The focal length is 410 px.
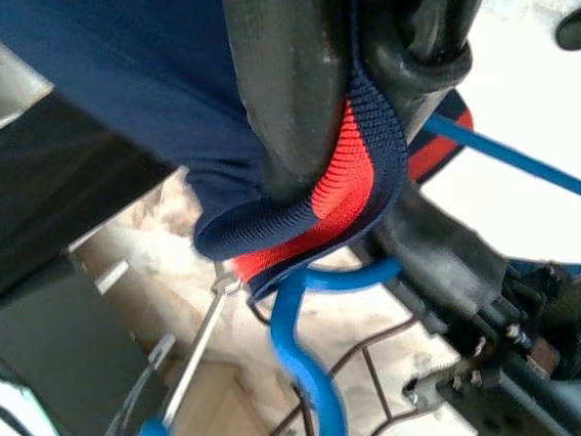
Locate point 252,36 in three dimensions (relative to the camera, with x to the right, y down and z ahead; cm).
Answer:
(-0.7, -3.5, 7.9)

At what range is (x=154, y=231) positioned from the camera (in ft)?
4.19

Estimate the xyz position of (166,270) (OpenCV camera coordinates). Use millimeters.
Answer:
(-410, 173, 1362)

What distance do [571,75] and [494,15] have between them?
0.18m

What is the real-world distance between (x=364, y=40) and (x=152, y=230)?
1278 mm

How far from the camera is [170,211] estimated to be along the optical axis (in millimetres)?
1209

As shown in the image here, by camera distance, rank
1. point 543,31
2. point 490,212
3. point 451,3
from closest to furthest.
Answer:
point 451,3, point 543,31, point 490,212

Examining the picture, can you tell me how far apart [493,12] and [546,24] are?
9.5 cm

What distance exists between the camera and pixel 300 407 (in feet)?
3.42

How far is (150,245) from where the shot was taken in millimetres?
1315

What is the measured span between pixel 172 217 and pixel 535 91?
37.99 inches

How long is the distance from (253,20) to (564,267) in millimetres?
181

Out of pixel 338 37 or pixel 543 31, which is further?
pixel 543 31

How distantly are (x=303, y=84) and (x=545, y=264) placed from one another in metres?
0.16

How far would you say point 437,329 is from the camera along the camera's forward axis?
0.18 m

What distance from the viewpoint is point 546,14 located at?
0.72 m

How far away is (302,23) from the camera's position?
2.80 inches

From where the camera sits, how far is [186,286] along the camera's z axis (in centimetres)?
137.5

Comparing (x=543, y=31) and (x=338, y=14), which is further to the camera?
(x=543, y=31)

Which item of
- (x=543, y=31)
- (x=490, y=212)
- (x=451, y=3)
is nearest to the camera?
(x=451, y=3)

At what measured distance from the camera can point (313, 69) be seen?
0.08m

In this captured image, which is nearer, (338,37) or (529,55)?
(338,37)

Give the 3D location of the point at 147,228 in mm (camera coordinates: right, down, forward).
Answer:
(-441, 33, 1280)
